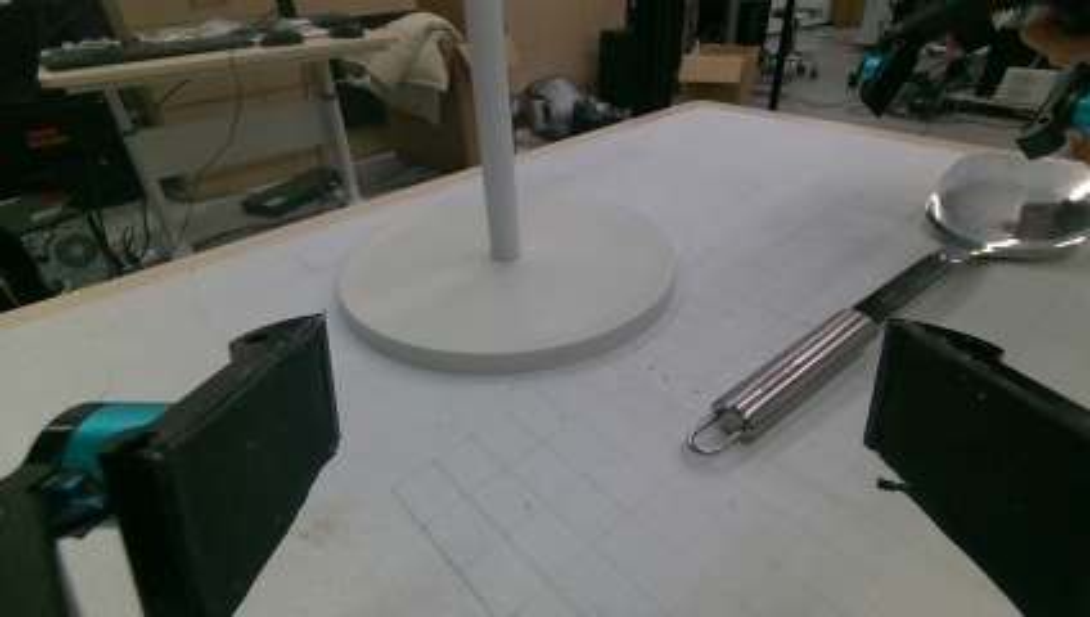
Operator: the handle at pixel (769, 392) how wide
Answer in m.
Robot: I'd estimate 0.02 meters.
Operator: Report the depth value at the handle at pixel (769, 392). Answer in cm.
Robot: About 24 centimeters from the camera.
